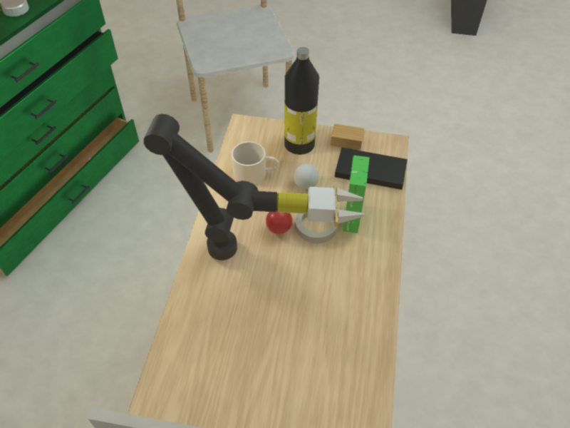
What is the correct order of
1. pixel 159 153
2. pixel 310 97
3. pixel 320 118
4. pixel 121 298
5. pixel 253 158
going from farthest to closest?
pixel 320 118, pixel 121 298, pixel 253 158, pixel 310 97, pixel 159 153

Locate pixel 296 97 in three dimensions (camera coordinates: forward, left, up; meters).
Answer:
(1.436, -0.028, 0.294)

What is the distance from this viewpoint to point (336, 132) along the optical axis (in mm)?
1596

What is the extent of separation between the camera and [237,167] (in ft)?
4.858

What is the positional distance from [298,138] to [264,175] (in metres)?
0.137

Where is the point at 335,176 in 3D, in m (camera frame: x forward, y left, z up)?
(1.534, -0.137, 0.101)

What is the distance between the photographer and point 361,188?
129.1 cm

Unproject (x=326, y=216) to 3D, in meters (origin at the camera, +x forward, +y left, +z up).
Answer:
(1.152, -0.084, -0.005)

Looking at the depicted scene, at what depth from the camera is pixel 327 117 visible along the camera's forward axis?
9.280 feet

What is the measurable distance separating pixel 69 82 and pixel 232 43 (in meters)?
0.699

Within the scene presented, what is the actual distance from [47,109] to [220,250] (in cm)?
107.4

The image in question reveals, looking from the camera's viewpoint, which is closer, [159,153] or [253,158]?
[159,153]

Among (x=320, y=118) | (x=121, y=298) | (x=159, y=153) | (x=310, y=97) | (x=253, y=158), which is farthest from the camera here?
(x=320, y=118)

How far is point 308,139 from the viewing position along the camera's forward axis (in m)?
1.553

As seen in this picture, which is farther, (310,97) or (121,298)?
(121,298)

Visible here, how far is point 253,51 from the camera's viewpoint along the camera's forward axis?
2402 millimetres

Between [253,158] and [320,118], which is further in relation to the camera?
[320,118]

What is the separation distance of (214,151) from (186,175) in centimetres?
152.4

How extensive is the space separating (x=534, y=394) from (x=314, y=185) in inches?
45.01

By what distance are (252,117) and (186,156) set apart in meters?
0.609

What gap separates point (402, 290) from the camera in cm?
220.6

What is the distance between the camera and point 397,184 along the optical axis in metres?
1.498

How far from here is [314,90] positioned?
1433 millimetres
